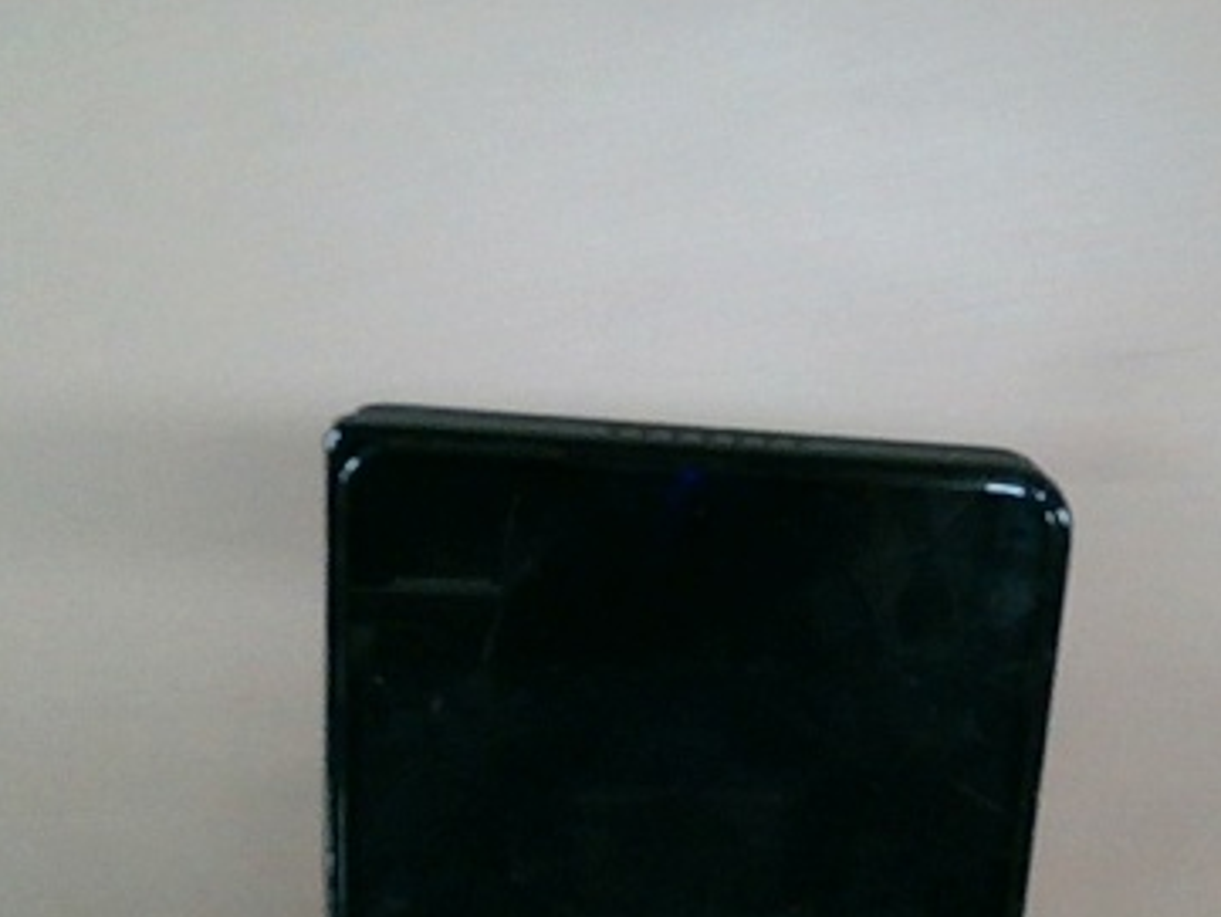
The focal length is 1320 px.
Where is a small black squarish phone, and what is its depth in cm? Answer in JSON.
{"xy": [691, 698], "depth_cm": 12.8}
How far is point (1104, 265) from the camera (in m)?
0.281
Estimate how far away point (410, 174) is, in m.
0.271
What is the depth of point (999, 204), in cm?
27.8
